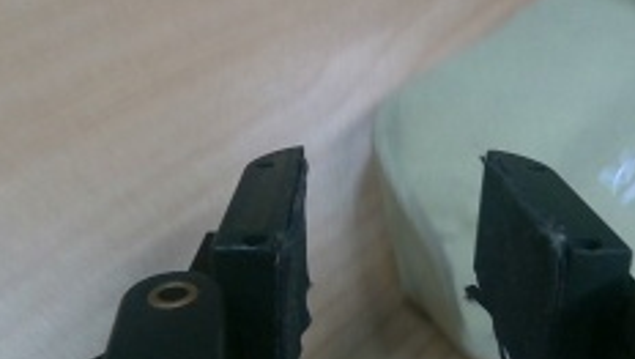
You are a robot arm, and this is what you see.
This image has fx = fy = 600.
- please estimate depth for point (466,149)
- approx. 15.4 centimeters
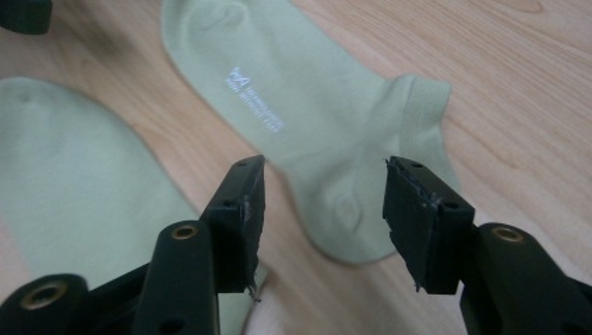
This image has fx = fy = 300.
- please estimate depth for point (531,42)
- approx. 17.1 centimeters
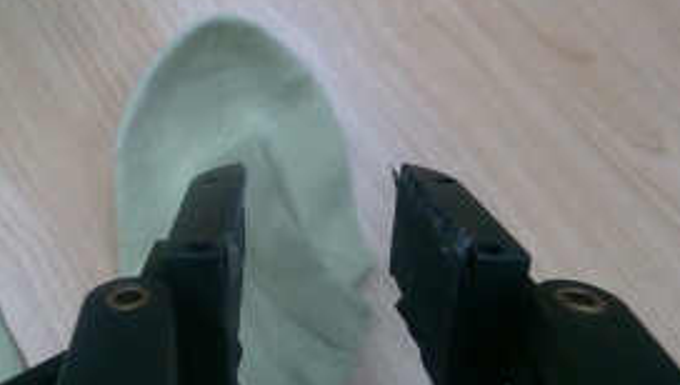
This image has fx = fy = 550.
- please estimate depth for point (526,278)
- approx. 7.7 centimeters
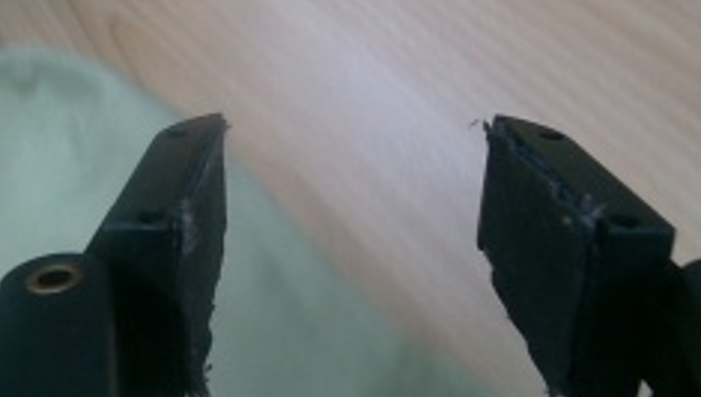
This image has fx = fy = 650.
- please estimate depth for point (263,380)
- approx. 15.6 centimeters
